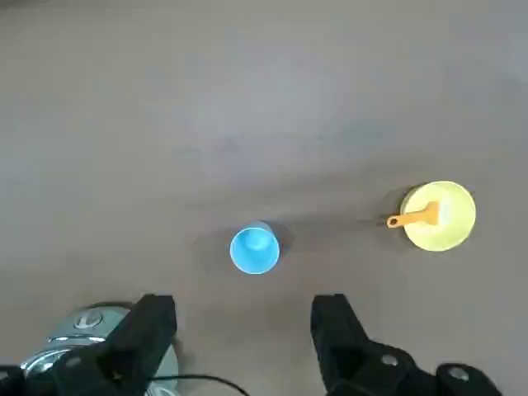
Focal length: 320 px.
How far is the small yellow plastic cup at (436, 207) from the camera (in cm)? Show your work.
True span ≈ 11.4 cm
Edges: (428, 183), (450, 248)
Span in the image = √((450 - 428)² + (248 - 183)²) = 69 px
Distance = focal length · true span / span in the image = 320 · 11.4 / 69 = 52.9 cm
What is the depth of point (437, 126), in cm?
53.8
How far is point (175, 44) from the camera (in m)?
0.519
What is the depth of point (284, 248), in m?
0.580
